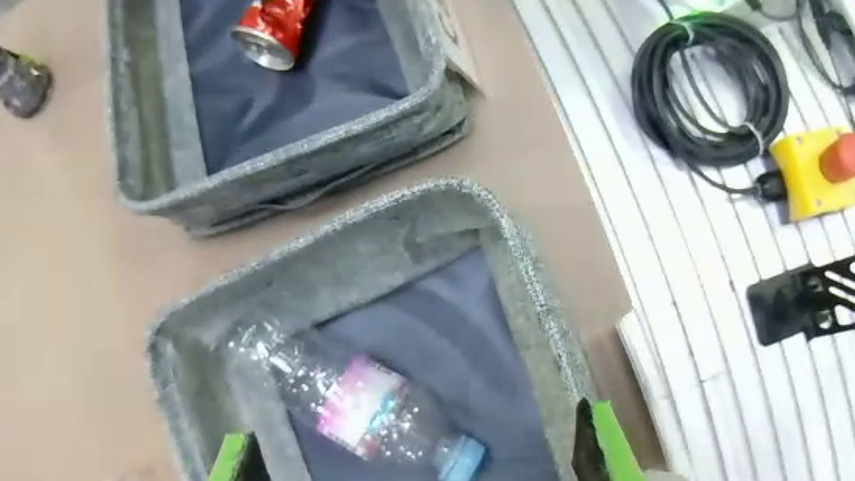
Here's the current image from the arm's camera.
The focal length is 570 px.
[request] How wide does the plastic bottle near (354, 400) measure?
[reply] Something like 5.2 centimeters.
